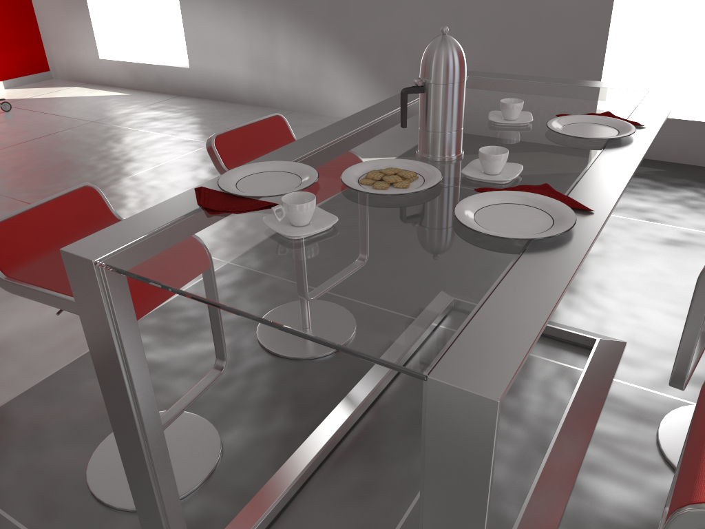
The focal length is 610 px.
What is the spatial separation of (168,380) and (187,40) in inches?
186

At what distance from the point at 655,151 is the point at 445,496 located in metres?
4.13

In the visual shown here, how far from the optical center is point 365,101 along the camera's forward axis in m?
5.31

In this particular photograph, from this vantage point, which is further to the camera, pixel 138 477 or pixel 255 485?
pixel 255 485

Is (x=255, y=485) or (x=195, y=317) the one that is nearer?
(x=255, y=485)

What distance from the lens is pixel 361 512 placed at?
1762 mm

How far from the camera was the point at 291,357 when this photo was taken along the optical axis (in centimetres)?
240

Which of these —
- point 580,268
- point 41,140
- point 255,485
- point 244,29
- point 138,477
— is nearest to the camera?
point 138,477

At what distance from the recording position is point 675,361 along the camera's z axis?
5.57 ft

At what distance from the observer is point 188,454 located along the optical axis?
197 cm

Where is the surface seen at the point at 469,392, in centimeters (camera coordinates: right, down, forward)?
(14, 15, 71)

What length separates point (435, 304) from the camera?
873 millimetres

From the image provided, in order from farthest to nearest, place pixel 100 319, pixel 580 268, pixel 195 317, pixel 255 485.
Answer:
pixel 580 268 → pixel 195 317 → pixel 255 485 → pixel 100 319

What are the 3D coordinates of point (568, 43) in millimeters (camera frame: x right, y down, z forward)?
(1504, -1543, 4256)

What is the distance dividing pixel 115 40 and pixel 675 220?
624 centimetres

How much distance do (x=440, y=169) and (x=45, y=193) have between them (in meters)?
3.55

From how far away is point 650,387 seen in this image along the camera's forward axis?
2195mm

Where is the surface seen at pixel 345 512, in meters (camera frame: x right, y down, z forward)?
(-0.02, 0.72, 1.76)

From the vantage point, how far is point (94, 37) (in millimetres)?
6796

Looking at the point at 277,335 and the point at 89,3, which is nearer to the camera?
the point at 277,335

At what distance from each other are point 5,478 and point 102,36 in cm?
616

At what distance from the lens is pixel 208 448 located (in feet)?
6.52

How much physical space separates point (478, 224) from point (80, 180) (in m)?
3.87
